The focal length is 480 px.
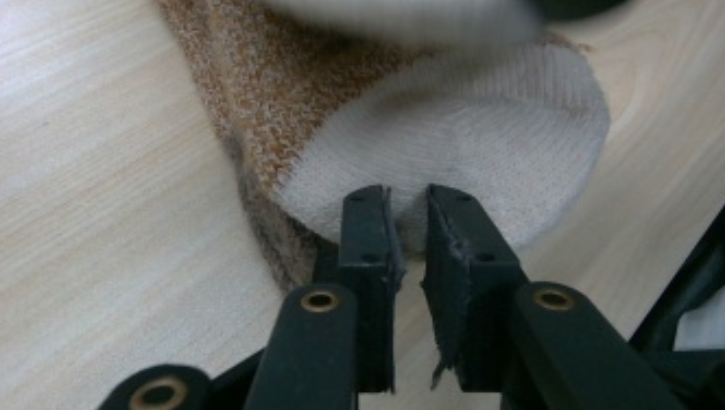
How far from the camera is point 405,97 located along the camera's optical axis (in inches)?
5.20

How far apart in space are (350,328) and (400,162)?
61 millimetres

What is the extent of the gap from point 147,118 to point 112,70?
2.9cm

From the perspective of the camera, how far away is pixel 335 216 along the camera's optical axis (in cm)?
10.9

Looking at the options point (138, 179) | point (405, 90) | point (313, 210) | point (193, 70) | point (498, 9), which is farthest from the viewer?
point (193, 70)

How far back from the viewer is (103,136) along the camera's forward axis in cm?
16.8

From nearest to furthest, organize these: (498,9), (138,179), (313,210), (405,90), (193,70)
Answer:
(498,9) < (313,210) < (405,90) < (138,179) < (193,70)

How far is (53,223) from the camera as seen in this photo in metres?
0.150

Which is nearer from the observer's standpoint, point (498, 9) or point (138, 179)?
point (498, 9)

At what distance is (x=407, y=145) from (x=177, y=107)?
0.100 meters

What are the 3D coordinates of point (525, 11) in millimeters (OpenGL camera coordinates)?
(26, 31, -74)

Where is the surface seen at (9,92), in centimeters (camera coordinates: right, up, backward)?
(-12.9, 4.1, -17.3)

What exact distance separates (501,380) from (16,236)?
0.149 m

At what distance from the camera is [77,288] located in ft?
0.463

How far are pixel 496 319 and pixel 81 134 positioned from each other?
0.158 m

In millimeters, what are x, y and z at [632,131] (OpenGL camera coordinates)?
(110, 30, -191)

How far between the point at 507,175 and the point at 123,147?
0.130m

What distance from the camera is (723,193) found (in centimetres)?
17.9

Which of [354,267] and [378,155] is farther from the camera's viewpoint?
[378,155]

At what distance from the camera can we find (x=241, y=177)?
0.539ft

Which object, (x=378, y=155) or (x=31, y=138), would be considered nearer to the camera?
(x=378, y=155)

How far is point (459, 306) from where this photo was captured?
7.6 cm

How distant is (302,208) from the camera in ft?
0.366
